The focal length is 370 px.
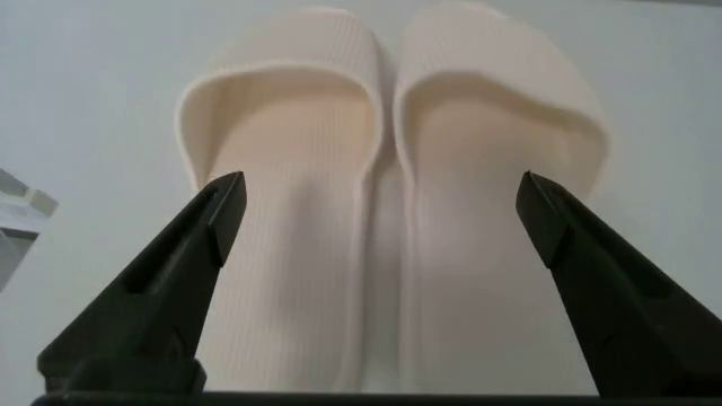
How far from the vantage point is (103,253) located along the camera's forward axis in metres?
0.178

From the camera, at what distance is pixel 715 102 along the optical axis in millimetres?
219

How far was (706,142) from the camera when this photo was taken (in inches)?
8.08

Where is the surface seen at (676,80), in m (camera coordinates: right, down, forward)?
(0.192, -0.073, 0.221)

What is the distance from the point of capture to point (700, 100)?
219mm

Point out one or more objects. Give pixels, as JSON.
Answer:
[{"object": "cream slippers", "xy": [474, 259]}]

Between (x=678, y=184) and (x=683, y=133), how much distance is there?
4.0 centimetres

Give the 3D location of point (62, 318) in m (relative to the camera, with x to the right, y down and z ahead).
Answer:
(-0.130, 0.052, 0.161)

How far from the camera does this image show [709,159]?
0.199m

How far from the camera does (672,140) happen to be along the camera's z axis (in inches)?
8.10

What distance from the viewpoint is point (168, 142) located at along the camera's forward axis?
213mm

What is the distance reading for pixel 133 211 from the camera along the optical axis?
0.620ft
